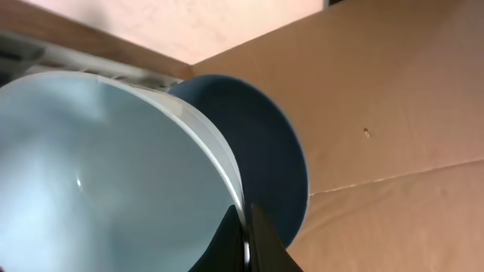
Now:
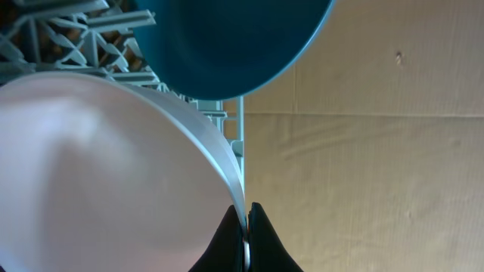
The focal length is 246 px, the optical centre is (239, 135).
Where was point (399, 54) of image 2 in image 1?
[366, 130]
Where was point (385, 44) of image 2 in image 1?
[351, 124]
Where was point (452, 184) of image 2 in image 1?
[459, 229]
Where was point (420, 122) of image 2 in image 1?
[406, 180]
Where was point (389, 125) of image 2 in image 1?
[381, 189]
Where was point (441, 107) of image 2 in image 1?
[417, 165]
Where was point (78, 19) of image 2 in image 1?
hidden
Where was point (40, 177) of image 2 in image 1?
out of view
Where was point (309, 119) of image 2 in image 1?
[310, 199]
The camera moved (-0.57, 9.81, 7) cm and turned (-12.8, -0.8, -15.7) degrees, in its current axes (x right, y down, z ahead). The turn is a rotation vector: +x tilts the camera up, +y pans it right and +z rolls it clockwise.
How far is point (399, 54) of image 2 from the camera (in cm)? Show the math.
Match in image 1: (366, 130)
Lens distortion: small
Without the rotation = (366, 130) rotated by (12.8, 0.8, 15.7) degrees = (376, 111)
Disparity in y = 111 - 54 = 57 px
Pixels from centre = 111 - 135 = -24 px
Depth = (focal length × move down - pixels from centre × move ahead) / disparity = (246 × 9.81 - (-24) × 7) / 57 = (2413.26 - (-168)) / 57 = 2581.26 / 57 = 45.3 cm
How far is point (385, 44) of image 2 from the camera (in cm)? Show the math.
Match in image 1: (351, 124)
Lens distortion: small
Without the rotation = (351, 124) rotated by (12.8, 0.8, 15.7) degrees = (364, 101)
Disparity in y = 101 - 44 = 57 px
Pixels from centre = 101 - 135 = -34 px
Depth = (focal length × move down - pixels from centre × move ahead) / disparity = (246 × 9.81 - (-34) × 7) / 57 = (2413.26 - (-238)) / 57 = 2651.26 / 57 = 46.5 cm
